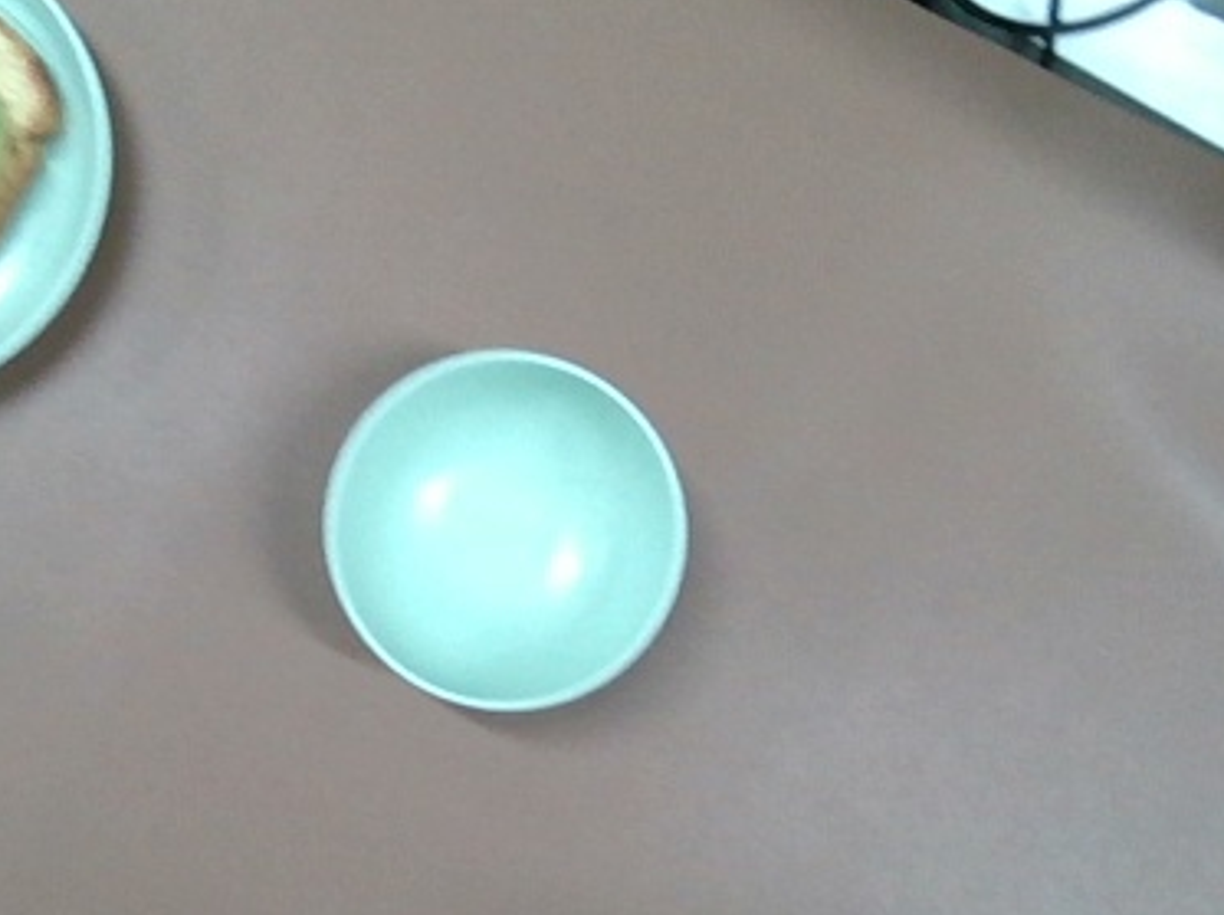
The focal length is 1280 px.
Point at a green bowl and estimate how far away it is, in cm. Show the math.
Pixel: (503, 500)
Endpoints: (326, 531), (687, 531)
Apparent size = 687 - 326 = 361 px
Real size ≈ 13.6 cm
Distance = focal length * real size / apparent size = 1280 * 13.6 / 361 = 48.2 cm
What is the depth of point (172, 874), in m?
0.53
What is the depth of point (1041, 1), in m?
0.54
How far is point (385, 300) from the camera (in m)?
0.53
